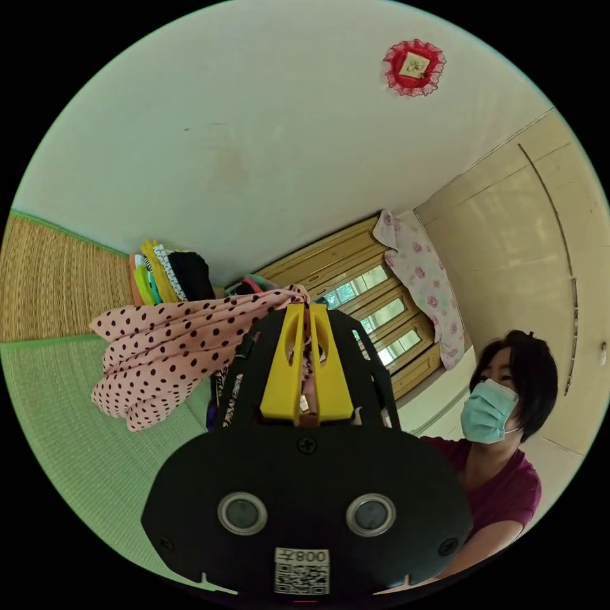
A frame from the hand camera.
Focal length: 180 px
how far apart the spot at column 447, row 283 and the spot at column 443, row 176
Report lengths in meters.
About 1.531 m, straight-line.
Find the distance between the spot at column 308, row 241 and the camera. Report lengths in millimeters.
That's 2022 mm.
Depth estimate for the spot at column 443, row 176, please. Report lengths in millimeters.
1592 mm or so.
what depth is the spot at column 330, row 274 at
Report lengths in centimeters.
The camera is 204.7 cm from the spot at column 330, row 274.
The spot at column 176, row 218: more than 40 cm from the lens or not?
yes
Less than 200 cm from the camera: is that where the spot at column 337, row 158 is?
yes
